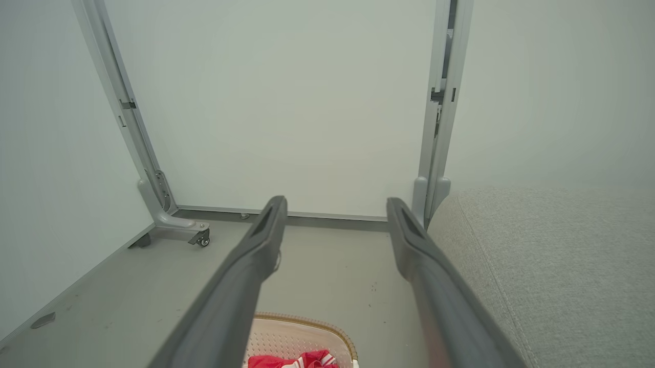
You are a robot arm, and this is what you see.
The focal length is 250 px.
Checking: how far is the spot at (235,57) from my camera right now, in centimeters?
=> 72.9cm.
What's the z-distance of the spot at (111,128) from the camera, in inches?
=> 29.3in.
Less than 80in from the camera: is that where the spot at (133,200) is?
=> Yes.
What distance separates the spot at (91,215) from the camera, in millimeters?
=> 707mm.
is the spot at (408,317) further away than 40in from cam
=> No.
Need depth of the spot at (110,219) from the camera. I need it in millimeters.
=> 759mm.
